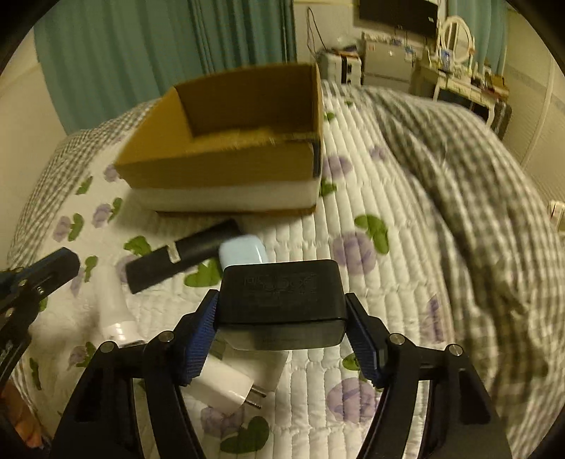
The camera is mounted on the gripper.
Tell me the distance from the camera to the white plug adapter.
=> Approximately 12.8 centimetres
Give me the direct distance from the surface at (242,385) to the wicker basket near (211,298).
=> No wicker basket in view
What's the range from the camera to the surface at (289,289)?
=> Approximately 10.0 centimetres
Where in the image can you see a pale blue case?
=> (242,251)
